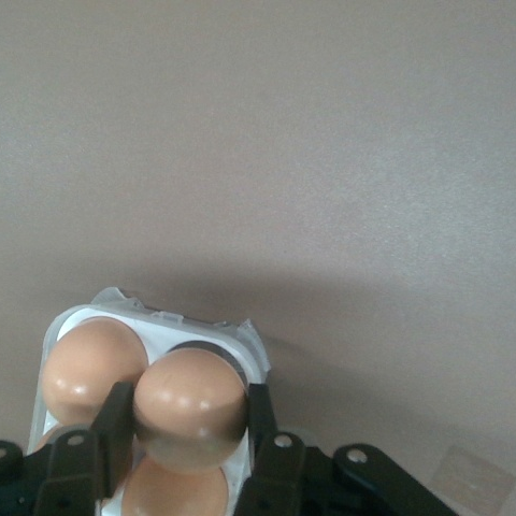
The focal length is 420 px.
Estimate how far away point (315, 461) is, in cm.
11.5
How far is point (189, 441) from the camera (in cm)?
13.2
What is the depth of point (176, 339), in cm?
17.5
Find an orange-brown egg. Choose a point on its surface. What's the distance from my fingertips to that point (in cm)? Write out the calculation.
Where the fingertips would meet: at (193, 411), depth: about 16.4 cm
Orange-brown egg: at (157, 491), depth: about 15.0 cm
Ahead = object depth - fingertip depth = 15.0 - 16.4 = -1.4 cm
Right of the fingertips: about -1.2 cm
Down from the fingertips: about 2.5 cm
Total distance = sqrt(ahead^2 + right^2 + down^2) = sqrt((-1.4)^2 + (-1.2)^2 + 2.5^2) = 3.1 cm
